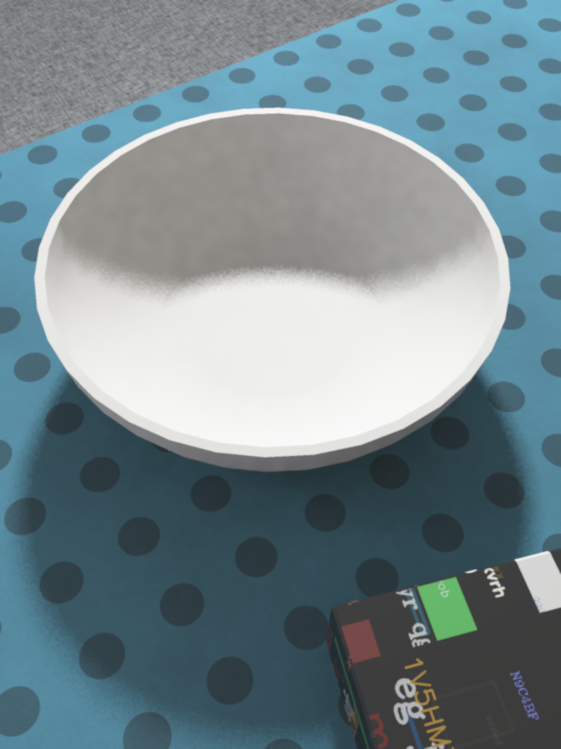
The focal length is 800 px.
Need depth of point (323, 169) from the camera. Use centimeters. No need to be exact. approximately 30 cm
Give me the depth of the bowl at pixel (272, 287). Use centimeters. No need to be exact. approximately 29 cm
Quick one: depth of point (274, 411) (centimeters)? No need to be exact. approximately 26 cm
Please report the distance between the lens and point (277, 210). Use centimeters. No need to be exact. approximately 30 cm
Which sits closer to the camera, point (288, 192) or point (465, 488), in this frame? point (465, 488)
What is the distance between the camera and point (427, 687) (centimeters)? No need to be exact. approximately 19 cm
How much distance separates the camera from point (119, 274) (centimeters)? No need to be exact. approximately 28 cm
